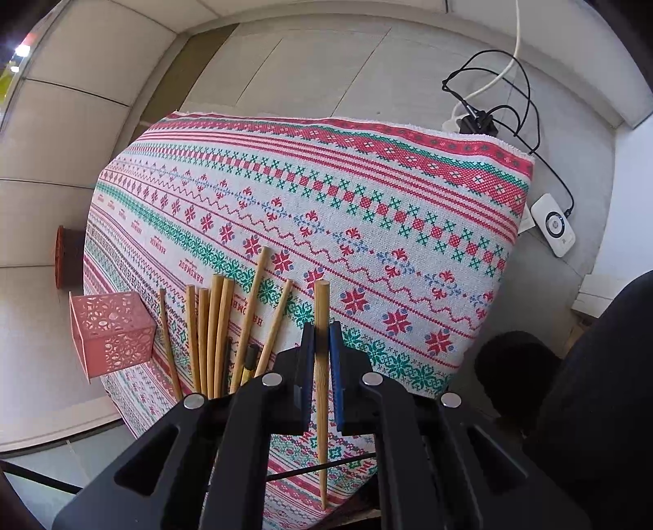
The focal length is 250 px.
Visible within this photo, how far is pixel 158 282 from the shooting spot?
23.7 cm

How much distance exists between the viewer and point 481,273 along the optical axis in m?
0.120

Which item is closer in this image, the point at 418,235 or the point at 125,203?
the point at 418,235

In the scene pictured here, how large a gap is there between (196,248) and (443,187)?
202 mm

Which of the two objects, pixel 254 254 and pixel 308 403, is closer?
pixel 308 403

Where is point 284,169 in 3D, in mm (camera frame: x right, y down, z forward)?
(-27, -70, 165)

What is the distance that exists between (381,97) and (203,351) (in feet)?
1.607

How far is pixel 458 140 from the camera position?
13.5 centimetres

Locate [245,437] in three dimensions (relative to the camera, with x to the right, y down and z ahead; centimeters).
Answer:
(-1.8, 4.0, 4.8)

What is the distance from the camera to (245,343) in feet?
0.602

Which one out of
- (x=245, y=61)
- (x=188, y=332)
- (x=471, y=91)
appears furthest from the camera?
(x=245, y=61)

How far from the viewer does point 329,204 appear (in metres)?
0.153

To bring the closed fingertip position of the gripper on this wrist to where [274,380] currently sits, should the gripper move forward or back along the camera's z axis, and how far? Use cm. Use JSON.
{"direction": "back", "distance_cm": 5.8}

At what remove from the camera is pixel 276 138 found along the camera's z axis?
0.171 meters

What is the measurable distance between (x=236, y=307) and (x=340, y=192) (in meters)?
0.117

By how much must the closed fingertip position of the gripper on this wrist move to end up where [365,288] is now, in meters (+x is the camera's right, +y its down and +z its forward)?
(0.024, -0.025, 0.018)

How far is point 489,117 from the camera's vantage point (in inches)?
9.06

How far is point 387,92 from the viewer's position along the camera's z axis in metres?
0.378

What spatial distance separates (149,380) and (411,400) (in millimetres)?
360

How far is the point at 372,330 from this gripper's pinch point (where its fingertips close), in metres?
0.034

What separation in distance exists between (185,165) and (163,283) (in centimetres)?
12.8

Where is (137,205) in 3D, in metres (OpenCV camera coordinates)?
(-0.246, -0.085, 0.261)

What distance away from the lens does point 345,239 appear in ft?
0.493

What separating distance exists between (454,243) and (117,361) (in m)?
0.343

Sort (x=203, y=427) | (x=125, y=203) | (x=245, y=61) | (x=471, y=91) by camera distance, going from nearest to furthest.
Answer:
1. (x=203, y=427)
2. (x=125, y=203)
3. (x=471, y=91)
4. (x=245, y=61)

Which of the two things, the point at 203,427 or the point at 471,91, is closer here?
the point at 203,427

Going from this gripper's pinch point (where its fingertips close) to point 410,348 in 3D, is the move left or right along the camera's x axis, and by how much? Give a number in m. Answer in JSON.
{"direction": "right", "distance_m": 0.051}
